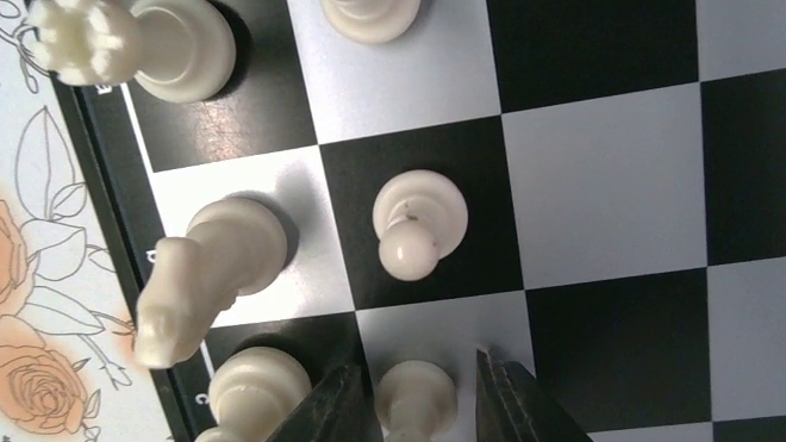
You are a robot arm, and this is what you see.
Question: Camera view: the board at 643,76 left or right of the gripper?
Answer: Right

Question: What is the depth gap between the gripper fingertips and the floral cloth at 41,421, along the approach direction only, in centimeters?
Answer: 2.1 centimeters

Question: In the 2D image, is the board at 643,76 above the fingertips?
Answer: Yes

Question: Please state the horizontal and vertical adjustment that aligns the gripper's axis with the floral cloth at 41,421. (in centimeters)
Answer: Left by 10.1 centimeters / down by 3.4 centimeters

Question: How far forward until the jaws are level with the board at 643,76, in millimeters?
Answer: 12 millimeters

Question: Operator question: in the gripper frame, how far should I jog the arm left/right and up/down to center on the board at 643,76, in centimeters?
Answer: Right by 3.3 centimeters / up by 5.6 centimeters

